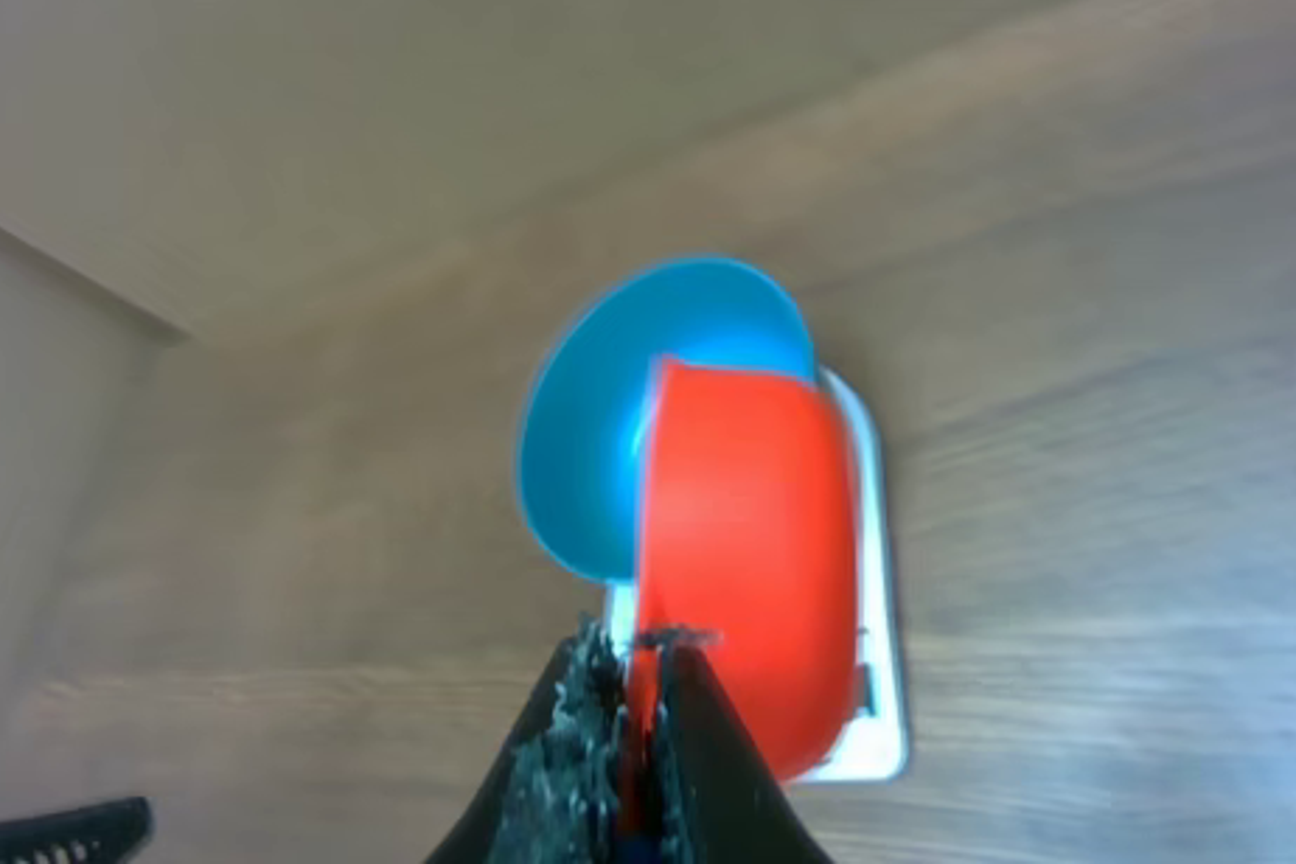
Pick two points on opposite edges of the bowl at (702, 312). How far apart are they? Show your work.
Physical size ≈ 16.9 cm
Opposite edges: (531, 528), (766, 275)
Size in the image = √((766 − 531)² + (528 − 275)²) = 345 px
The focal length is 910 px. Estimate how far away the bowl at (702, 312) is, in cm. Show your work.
Depth = focal length × physical size / size in the image = 910 × 16.9 / 345 = 44.6 cm
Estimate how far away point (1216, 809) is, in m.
0.33
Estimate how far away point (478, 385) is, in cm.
68.5
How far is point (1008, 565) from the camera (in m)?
0.41
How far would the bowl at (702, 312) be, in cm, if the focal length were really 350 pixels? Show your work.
Depth = focal length × physical size / size in the image = 350 × 16.9 / 345 = 17.1 cm
